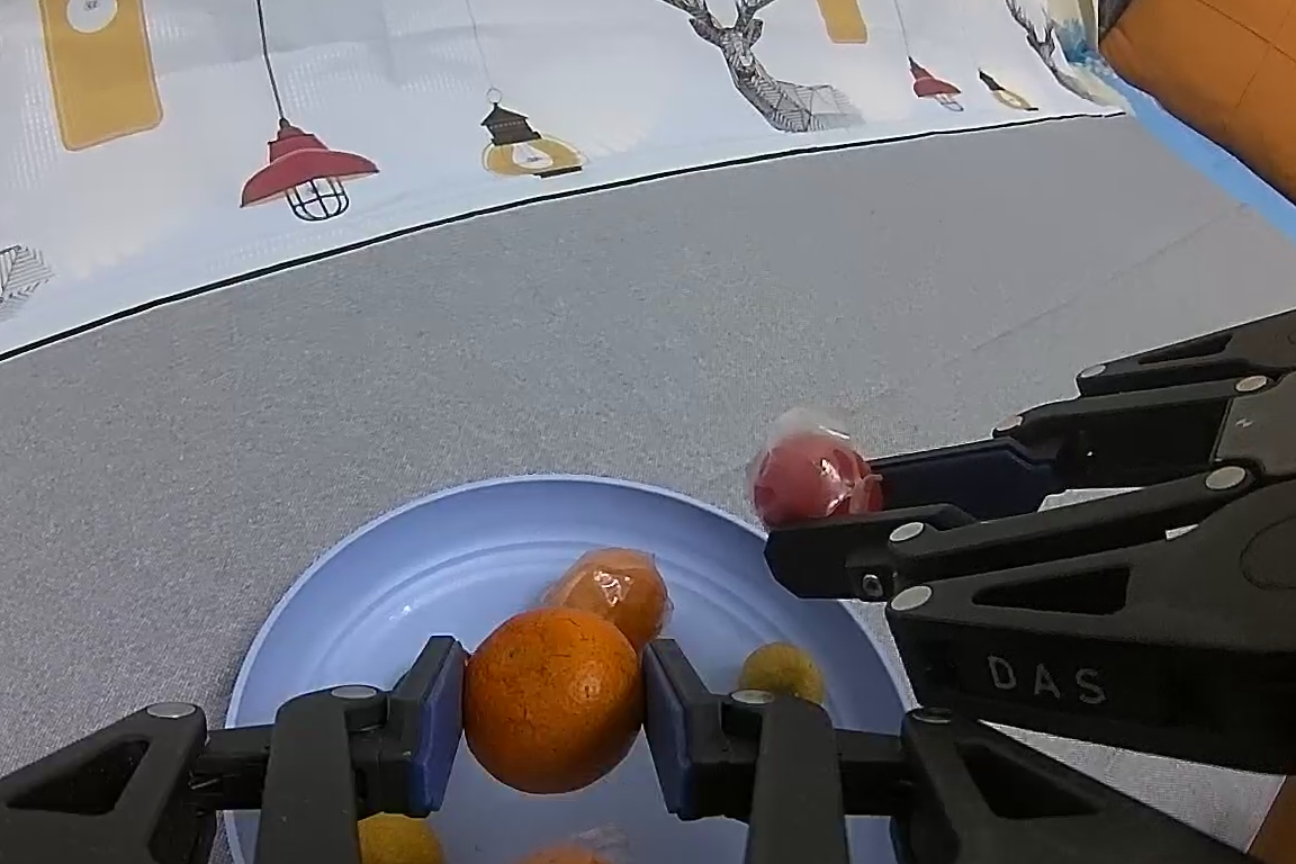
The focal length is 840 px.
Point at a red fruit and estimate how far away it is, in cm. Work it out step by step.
Location: (810, 477)
Edges: (752, 484), (867, 468)
Size in pixels = √((867 − 752)² + (484 − 468)²) = 116 px
Physical size ≈ 2.9 cm
Depth = focal length × physical size / size in pixels = 840 × 2.9 / 116 = 21.0 cm
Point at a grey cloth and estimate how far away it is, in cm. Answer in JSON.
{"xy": [79, 522], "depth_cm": 28.0}
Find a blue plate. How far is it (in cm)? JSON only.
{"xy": [460, 558], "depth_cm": 28.0}
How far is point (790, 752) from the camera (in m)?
0.089
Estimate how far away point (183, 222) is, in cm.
41.0
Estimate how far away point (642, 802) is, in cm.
23.4
